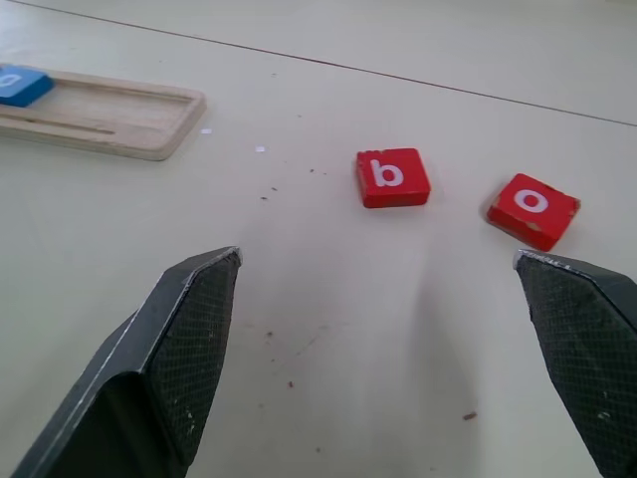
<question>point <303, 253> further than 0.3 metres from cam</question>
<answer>no</answer>
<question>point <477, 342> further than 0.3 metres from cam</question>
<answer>no</answer>
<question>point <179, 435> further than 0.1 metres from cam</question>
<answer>no</answer>
